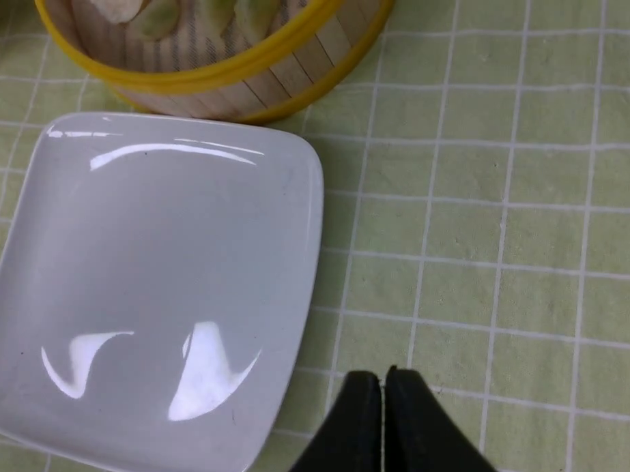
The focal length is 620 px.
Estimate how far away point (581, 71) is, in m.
0.388
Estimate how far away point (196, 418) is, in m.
0.400
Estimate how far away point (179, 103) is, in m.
0.415
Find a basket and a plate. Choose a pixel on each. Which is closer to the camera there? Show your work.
Basket: pixel (238, 75), depth ≈ 38.3 cm
Plate: pixel (141, 272), depth ≈ 43.7 cm
Comparison: 38.3 < 43.7
Closer to the camera: basket
